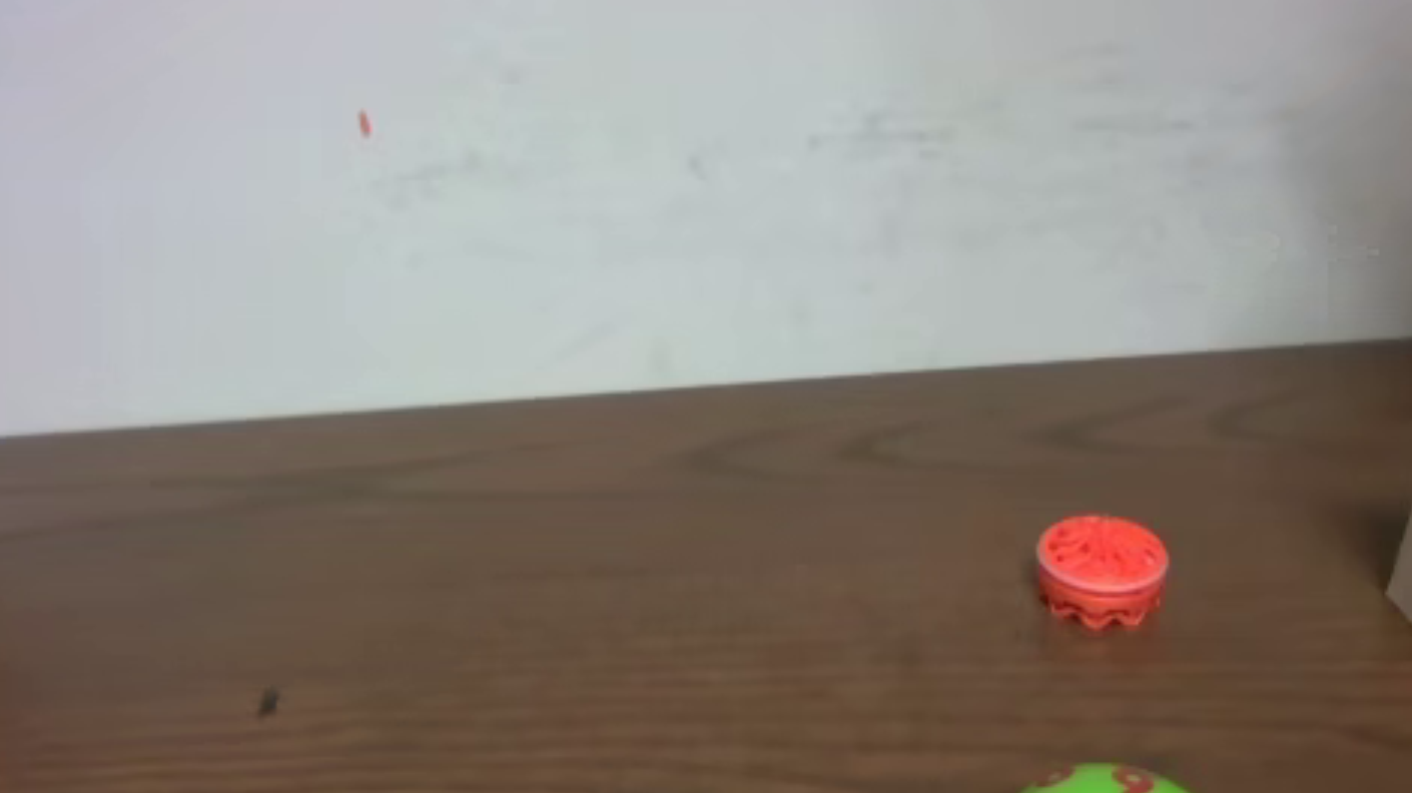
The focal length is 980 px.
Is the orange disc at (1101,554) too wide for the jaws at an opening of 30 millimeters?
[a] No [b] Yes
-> [b]
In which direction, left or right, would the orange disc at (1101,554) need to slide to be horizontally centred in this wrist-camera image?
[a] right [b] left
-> [b]
